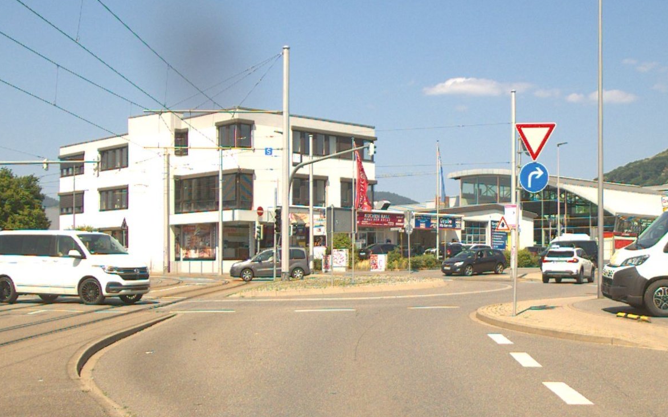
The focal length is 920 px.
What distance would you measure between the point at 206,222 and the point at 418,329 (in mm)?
51596

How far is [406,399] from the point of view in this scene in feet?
30.8

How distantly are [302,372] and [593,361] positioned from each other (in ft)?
13.4

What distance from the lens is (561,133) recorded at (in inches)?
725

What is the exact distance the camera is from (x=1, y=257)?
2610 cm

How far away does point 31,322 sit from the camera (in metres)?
18.7

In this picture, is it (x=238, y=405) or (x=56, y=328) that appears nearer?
(x=238, y=405)

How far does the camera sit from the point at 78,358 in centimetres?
1223

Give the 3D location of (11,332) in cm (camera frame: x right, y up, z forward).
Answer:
(-569, -209, 1641)

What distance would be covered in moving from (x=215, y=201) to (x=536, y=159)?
188ft

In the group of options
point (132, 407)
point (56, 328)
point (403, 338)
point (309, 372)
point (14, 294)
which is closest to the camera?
point (132, 407)

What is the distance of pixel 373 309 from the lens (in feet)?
74.6

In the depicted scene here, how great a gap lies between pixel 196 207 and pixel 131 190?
5784 mm

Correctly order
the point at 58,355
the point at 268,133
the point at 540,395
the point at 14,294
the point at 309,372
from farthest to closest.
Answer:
the point at 268,133 → the point at 14,294 → the point at 58,355 → the point at 309,372 → the point at 540,395

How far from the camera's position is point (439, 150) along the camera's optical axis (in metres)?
61.3

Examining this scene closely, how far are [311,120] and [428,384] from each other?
204ft

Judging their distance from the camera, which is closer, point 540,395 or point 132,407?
point 132,407

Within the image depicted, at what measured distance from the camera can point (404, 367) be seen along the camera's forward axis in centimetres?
1200

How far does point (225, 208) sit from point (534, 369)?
2528 inches

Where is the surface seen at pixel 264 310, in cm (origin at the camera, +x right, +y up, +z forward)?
(-172, -240, 2268)

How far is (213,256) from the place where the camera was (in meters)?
69.3

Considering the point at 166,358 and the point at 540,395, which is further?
the point at 166,358

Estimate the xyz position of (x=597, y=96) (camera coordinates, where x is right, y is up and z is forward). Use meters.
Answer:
(7.04, 2.86, 24.46)
